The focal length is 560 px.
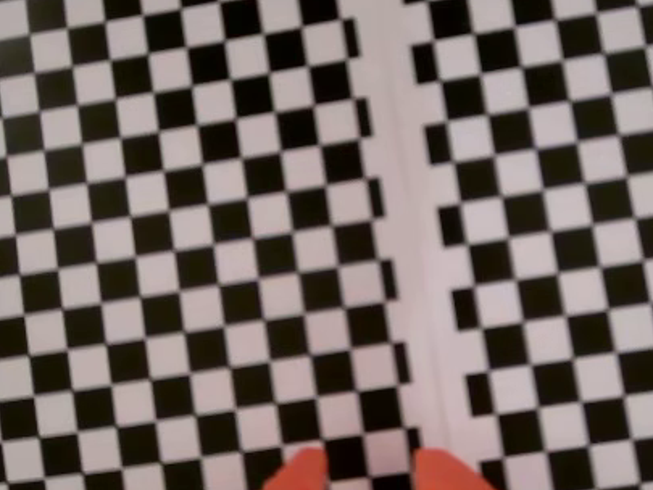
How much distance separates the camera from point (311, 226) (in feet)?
0.291

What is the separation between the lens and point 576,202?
0.083 meters

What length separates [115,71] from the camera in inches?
3.58

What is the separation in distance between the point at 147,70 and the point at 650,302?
0.086 meters

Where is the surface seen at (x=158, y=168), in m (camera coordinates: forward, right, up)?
(0.091, -0.026, 0.012)

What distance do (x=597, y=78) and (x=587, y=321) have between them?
38 millimetres

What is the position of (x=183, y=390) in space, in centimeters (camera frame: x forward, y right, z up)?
(9.4, -2.2, -2.3)

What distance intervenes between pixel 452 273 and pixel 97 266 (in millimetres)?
56

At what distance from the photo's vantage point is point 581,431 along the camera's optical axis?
0.280 feet

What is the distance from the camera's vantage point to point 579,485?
0.086 m

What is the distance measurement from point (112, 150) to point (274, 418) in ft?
0.161

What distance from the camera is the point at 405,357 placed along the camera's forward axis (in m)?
0.088

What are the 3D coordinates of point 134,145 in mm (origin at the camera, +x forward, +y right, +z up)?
(92, -30, 16)

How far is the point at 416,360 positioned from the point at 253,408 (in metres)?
0.027

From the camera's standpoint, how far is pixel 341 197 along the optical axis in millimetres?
88

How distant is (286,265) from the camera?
9.0 centimetres

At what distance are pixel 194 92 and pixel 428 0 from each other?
0.129 ft

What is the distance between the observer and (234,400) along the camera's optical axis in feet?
0.304
